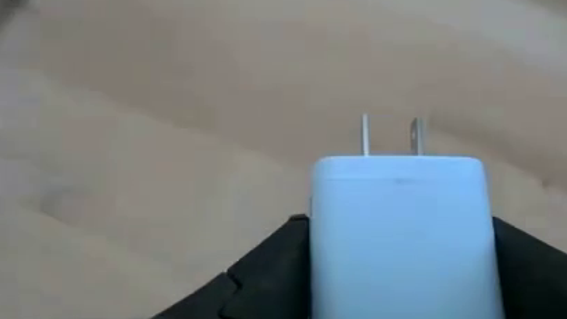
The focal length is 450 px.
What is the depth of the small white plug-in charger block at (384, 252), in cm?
9.0
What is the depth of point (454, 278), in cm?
8.7
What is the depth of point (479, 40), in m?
0.208
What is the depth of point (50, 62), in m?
0.166
